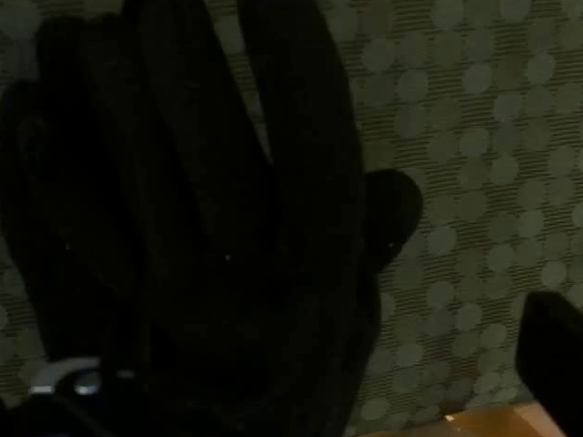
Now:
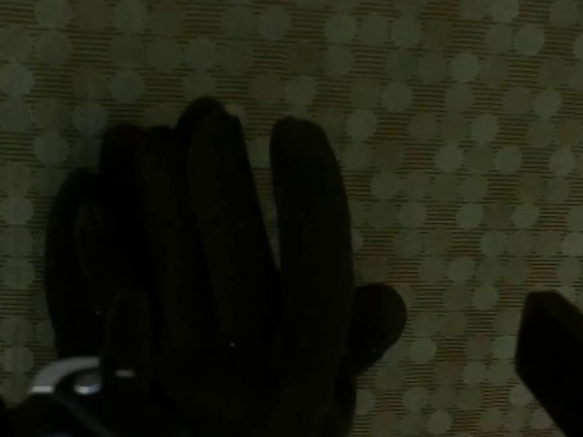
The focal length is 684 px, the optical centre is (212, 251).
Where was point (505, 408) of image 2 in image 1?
[537, 290]
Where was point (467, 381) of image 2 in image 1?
[494, 267]
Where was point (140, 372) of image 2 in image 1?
on the gripper
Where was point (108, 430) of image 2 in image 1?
on the gripper
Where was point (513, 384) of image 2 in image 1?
[544, 262]
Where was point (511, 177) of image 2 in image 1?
[520, 26]
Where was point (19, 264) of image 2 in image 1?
out of view
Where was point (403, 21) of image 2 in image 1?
out of view
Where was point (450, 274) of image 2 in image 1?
[462, 150]
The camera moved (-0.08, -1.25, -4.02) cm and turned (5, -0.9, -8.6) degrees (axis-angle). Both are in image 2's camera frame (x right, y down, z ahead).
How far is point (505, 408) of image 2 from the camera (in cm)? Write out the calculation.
In image 1: (537, 290)
Lens distortion: small
Without the rotation = (537, 290) rotated by (-5, 0.9, 8.6) degrees = (540, 401)
Disparity in x = 540 - 505 = 35 px
Pixels from centre = 540 - 212 = 328 px
Depth = (focal length × move right - pixels from centre × move ahead) / disparity = (684 × (-0.08) - 328 × (-4.02)) / 35 = (-54.72 - (-1318.56)) / 35 = 1263.84 / 35 = 36.1 cm
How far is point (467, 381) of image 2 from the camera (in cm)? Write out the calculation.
In image 1: (494, 267)
Lens distortion: small
Without the rotation = (494, 267) rotated by (-5, 0.9, 8.6) degrees = (499, 371)
Disparity in x = 499 - 467 = 32 px
Pixels from centre = 499 - 212 = 287 px
Depth = (focal length × move right - pixels from centre × move ahead) / disparity = (684 × (-0.08) - 287 × (-4.02)) / 32 = (-54.72 - (-1153.74)) / 32 = 1099.02 / 32 = 34.3 cm
